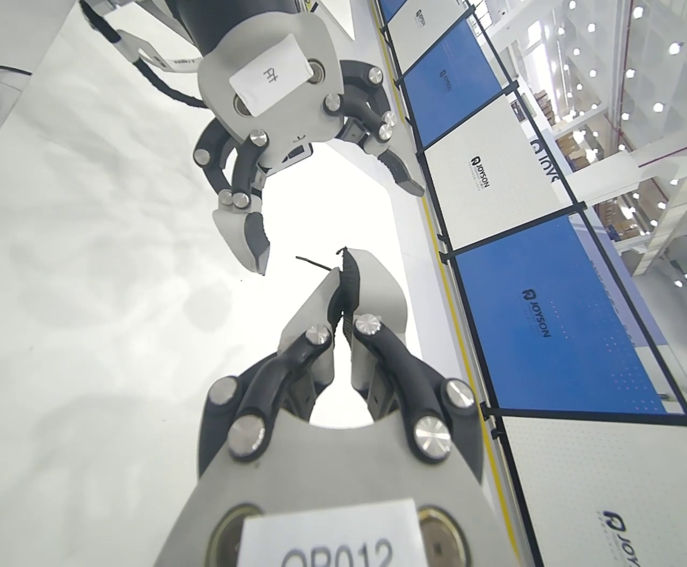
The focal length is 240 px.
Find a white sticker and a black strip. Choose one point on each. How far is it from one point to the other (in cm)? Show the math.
White sticker: at (275, 73), depth ≈ 11.9 cm
Black strip: at (573, 209), depth ≈ 186.8 cm
Difference across the image ≈ 182.0 cm
Depth difference = 186.8 - 11.9 = 174.9 cm
Distance = √(difference across the image² + depth difference²) = √(182.0² + 174.9²) = 252.4 cm
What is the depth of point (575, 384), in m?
1.723
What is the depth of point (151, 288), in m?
0.218
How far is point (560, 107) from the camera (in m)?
3.862
